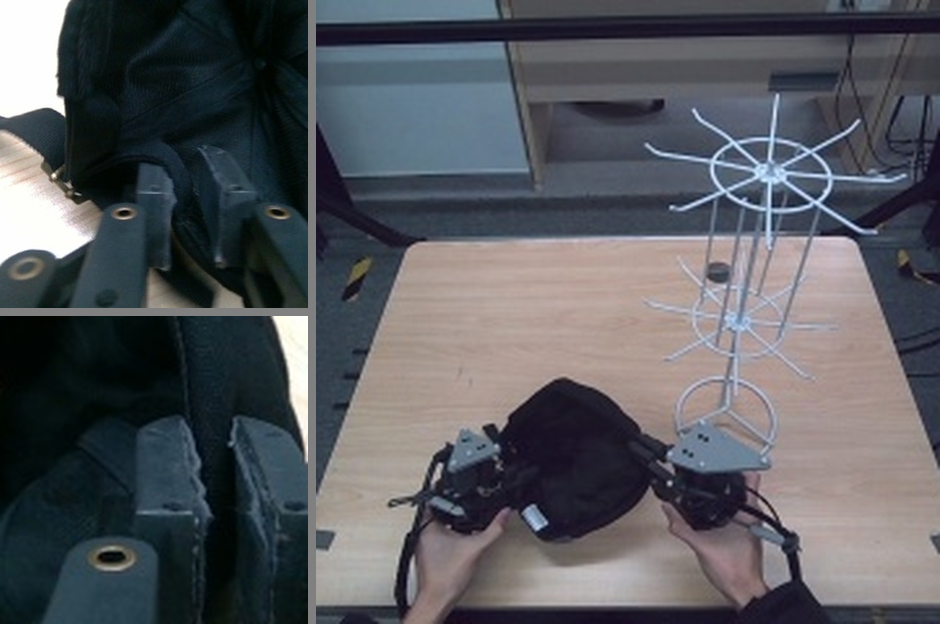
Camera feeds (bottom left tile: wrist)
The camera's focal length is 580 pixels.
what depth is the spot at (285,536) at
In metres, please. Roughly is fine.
Somewhere near 0.08 m.
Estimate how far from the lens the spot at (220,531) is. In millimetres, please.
Looks like 97 mm.
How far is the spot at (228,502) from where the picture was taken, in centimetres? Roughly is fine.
I'd say 10 cm.
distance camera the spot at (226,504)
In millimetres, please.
The depth is 101 mm.
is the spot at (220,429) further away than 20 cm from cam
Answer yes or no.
No.
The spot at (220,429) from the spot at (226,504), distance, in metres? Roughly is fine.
My estimate is 0.02 m.
